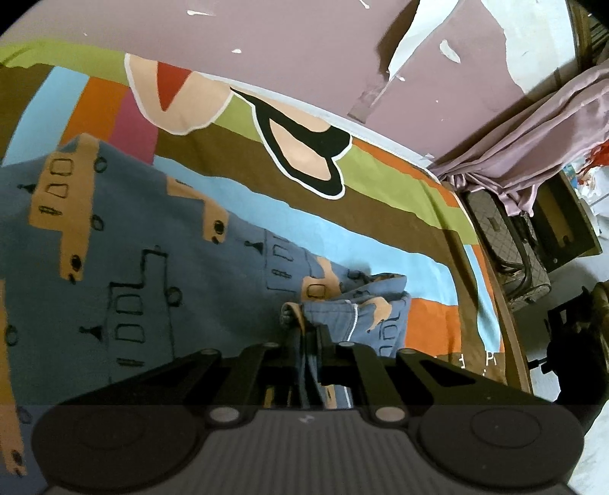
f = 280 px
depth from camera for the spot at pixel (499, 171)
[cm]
54.1 centimetres
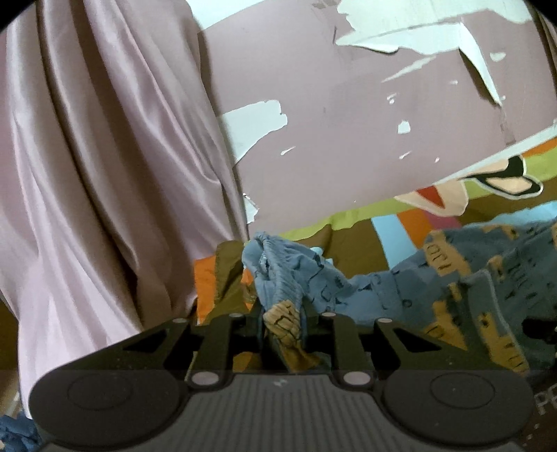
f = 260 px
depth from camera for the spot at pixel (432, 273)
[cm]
23.3 centimetres
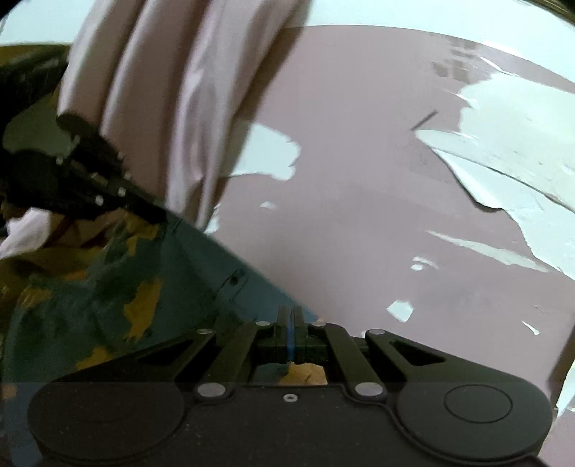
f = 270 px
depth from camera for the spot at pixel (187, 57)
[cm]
34.3 centimetres
